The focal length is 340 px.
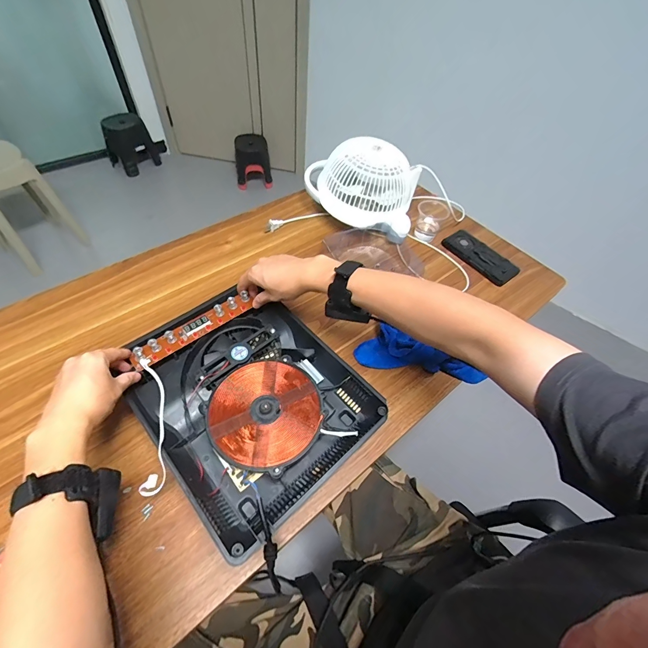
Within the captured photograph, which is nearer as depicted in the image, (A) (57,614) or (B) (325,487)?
(A) (57,614)

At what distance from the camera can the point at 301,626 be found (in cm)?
51.6

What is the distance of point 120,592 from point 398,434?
394mm

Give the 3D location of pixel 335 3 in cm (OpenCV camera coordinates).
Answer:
(4.7, -129.0, 136.9)

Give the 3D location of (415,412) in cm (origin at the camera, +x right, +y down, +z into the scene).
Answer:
(14.6, 14.2, 54.5)

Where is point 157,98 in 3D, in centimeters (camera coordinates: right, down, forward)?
(-109.2, -147.8, 222.7)

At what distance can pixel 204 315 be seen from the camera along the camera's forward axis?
21.83 inches

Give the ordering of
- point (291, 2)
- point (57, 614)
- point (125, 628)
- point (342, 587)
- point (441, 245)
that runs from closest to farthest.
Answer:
point (57, 614) → point (125, 628) → point (342, 587) → point (441, 245) → point (291, 2)

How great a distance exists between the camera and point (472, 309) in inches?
14.67

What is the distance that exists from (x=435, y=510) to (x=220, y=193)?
2.302 m

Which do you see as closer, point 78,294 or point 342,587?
point 342,587

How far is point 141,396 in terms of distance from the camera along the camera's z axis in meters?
0.492

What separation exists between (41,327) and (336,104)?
1.579 meters

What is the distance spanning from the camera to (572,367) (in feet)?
1.005

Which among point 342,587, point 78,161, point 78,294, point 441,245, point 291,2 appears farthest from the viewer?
point 78,161

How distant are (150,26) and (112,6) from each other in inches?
7.88

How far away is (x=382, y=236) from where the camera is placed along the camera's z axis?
2.591ft

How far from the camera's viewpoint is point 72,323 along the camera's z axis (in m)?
0.594

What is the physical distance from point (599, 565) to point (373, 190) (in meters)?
0.701

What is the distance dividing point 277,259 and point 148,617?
1.529ft

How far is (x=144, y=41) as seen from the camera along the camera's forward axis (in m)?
2.020

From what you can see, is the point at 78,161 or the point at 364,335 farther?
the point at 78,161

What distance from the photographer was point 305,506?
45.3 centimetres
